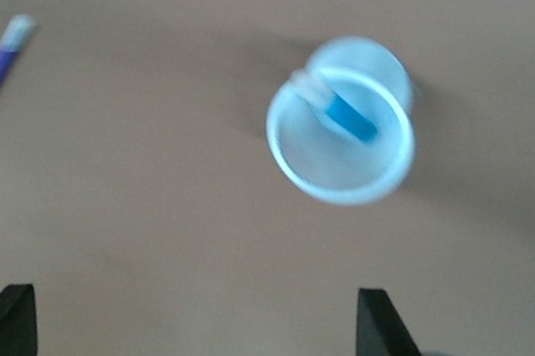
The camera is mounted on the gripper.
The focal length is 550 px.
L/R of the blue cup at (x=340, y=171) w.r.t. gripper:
Right
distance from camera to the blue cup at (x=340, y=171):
38.8 centimeters
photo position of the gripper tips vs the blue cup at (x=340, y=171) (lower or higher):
Lower
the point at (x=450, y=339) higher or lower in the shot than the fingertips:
Lower
